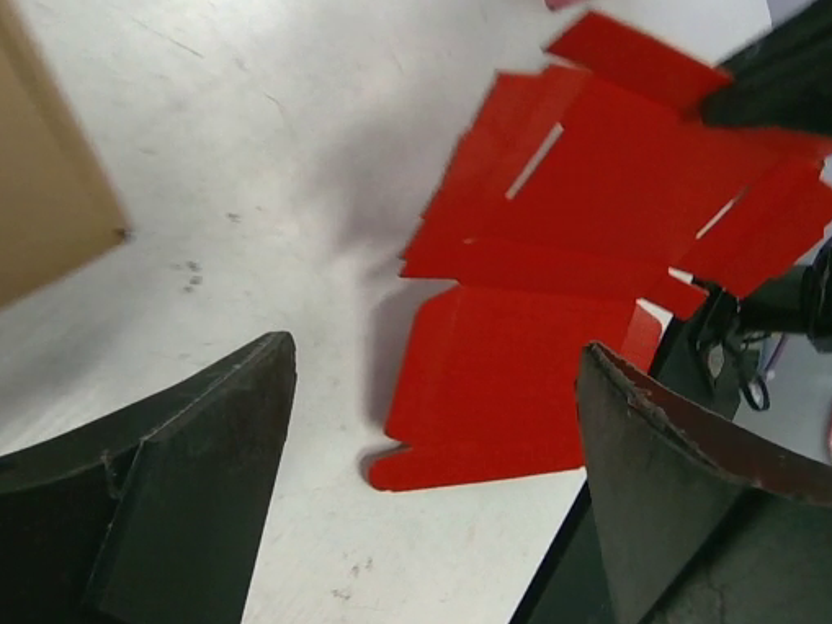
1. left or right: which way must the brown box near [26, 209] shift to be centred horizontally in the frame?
right
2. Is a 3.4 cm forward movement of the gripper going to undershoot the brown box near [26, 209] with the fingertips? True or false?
False.
